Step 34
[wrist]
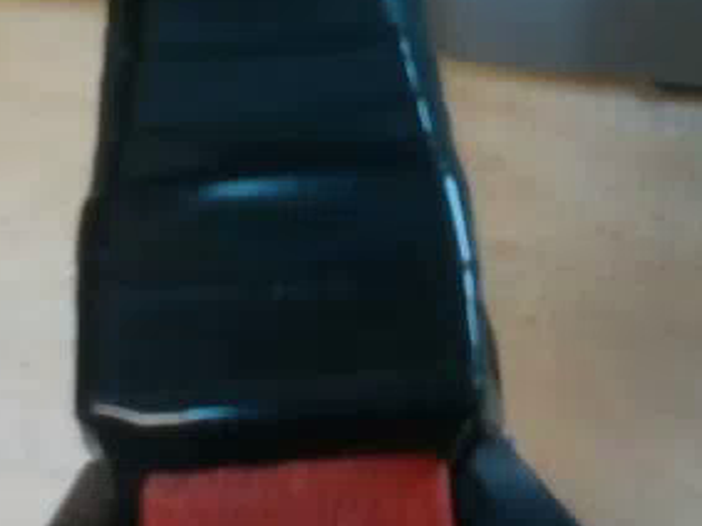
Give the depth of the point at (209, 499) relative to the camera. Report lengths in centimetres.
It's roughly 9.2cm from the lens.
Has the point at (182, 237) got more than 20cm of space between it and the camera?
No
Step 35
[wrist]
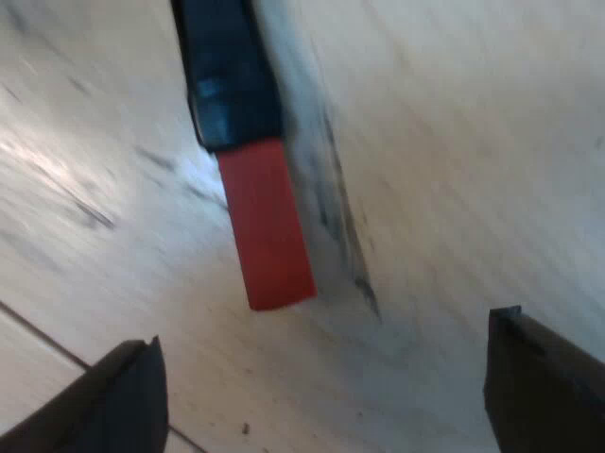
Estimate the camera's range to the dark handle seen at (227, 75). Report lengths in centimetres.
It's roughly 15.6cm from the lens.
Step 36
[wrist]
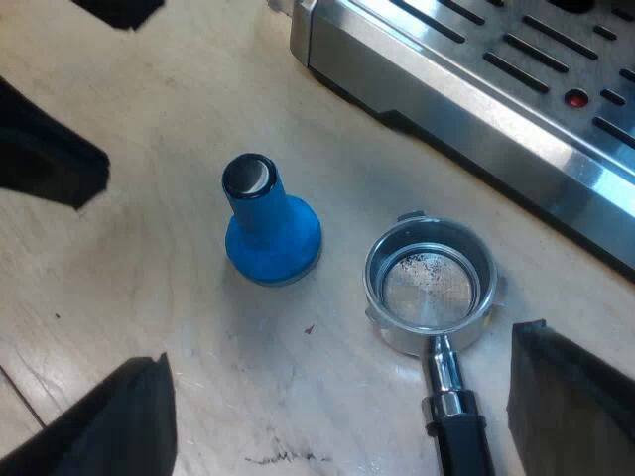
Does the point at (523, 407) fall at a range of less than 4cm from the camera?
No
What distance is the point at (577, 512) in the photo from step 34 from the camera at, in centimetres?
Maybe 25.5cm.
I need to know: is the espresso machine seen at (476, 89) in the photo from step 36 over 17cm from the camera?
Yes
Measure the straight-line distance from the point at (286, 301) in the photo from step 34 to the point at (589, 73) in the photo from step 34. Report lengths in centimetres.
Around 18.6cm.
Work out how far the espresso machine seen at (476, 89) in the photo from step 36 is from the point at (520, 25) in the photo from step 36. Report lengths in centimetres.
~4.5cm
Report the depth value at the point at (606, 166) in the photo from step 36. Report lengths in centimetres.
I'd say 26.6cm.
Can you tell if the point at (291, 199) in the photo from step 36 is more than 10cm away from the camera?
Yes
